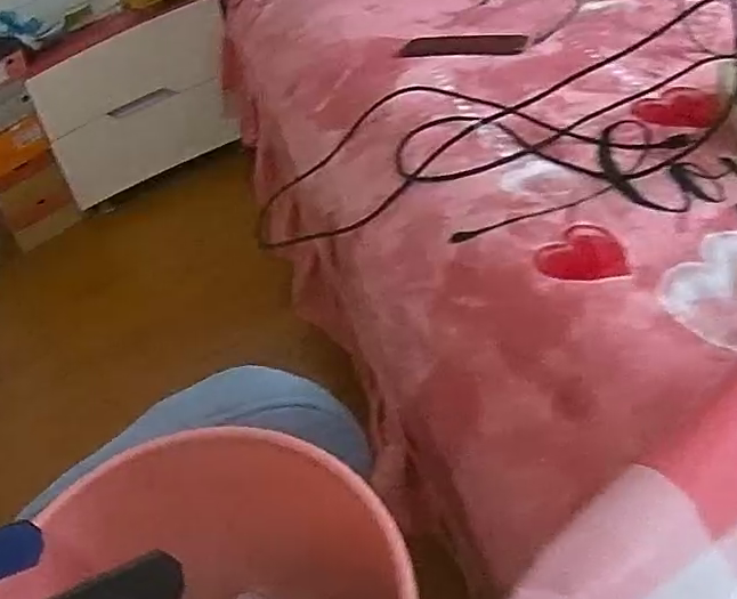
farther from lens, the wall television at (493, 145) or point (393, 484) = not in this picture
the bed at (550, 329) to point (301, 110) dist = 21 inches
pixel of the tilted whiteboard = can't see any tilted whiteboard
